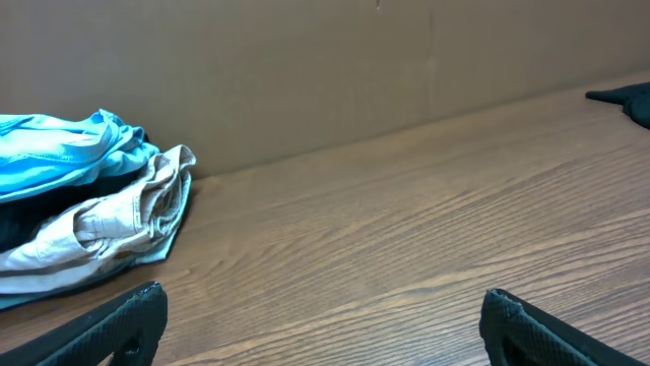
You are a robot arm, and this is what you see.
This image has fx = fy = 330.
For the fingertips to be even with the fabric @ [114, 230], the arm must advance 8.5 inches.
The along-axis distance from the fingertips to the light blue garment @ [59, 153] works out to 9.2 inches.
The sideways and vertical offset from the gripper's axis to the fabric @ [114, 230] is 8.8 inches to the left and 4.8 inches down.
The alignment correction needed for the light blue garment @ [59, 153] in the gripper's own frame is 10.4 inches to the left and 1.7 inches down.
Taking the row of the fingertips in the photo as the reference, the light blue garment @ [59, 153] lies above it.
